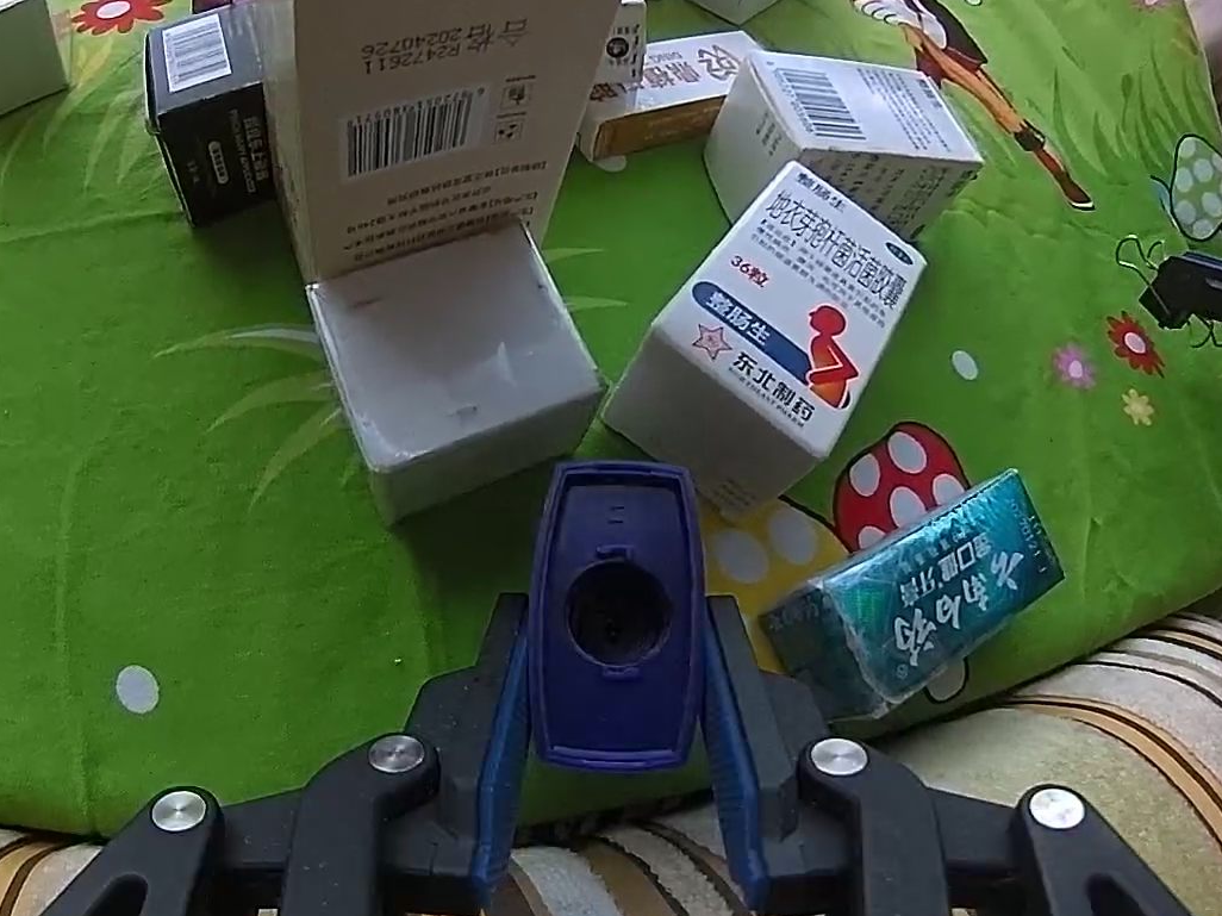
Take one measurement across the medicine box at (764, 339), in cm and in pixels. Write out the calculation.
Physical span ≈ 3.9 cm
Edge pixels: (688, 281), (851, 406)
Span in pixels = sqrt((851 - 688)^2 + (406 - 281)^2) = 205 px
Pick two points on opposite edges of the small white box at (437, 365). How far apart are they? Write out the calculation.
Physical span ≈ 4.4 cm
Edge pixels: (340, 402), (571, 315)
Span in pixels = sqrt((571 - 340)^2 + (402 - 315)^2) = 247 px
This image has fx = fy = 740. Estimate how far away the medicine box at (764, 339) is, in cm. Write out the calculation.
Depth = focal length * physical span / span in pixels = 740 * 3.9 / 205 = 14.1 cm
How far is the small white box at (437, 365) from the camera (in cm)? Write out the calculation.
Depth = focal length * physical span / span in pixels = 740 * 4.4 / 247 = 13.2 cm
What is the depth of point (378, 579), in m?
0.139
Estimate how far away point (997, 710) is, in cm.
16.2
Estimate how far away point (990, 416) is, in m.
0.197
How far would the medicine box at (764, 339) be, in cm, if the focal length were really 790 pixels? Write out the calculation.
Depth = focal length * physical span / span in pixels = 790 * 3.9 / 205 = 15.0 cm
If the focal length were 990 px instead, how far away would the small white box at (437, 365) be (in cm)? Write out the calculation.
Depth = focal length * physical span / span in pixels = 990 * 4.4 / 247 = 17.6 cm
